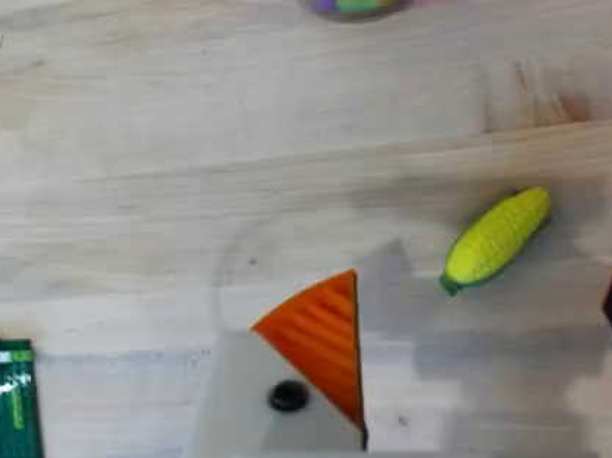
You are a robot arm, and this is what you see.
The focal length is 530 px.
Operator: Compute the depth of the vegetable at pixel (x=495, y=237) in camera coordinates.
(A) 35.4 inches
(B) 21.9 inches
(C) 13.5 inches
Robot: (C)
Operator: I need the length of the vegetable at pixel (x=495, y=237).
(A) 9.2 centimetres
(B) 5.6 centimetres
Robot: (A)
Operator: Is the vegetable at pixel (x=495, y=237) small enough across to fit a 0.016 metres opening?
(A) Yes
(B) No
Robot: (B)
